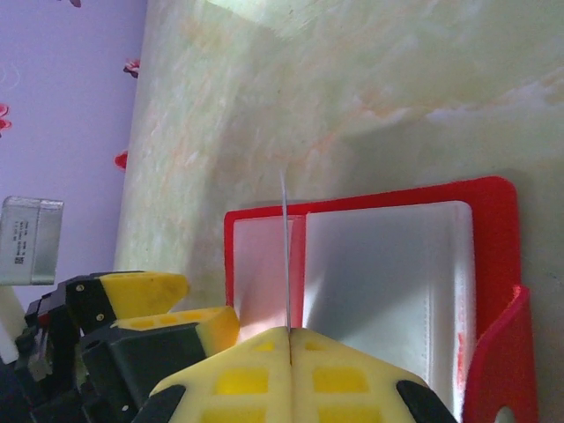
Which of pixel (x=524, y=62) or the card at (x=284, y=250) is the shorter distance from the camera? pixel (x=524, y=62)
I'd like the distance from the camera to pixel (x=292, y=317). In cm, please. 15.8
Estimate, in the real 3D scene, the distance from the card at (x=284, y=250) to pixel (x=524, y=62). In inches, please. 4.6
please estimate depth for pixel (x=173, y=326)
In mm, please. 155
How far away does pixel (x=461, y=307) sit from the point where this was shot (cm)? 9.7
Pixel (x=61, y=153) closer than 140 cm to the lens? Yes.
